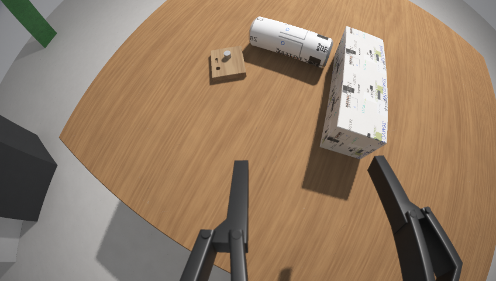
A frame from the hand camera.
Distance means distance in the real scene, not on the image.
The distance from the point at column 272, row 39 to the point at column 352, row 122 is 0.181m.
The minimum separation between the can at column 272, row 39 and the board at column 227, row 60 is 0.016m.
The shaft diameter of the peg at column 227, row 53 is 0.011m.
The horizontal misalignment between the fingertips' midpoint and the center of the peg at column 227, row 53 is 0.226m.
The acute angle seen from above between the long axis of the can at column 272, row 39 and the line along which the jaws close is 25°.
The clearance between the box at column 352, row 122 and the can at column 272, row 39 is 0.012m.
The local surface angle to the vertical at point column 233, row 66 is 90°.
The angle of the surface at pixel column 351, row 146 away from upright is 0°.
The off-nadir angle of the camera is 20°.
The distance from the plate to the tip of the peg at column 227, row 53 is 0.010m.
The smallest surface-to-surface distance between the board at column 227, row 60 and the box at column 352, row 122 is 0.135m.
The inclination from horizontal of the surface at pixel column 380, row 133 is 0°.
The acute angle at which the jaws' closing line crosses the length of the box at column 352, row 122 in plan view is 71°.
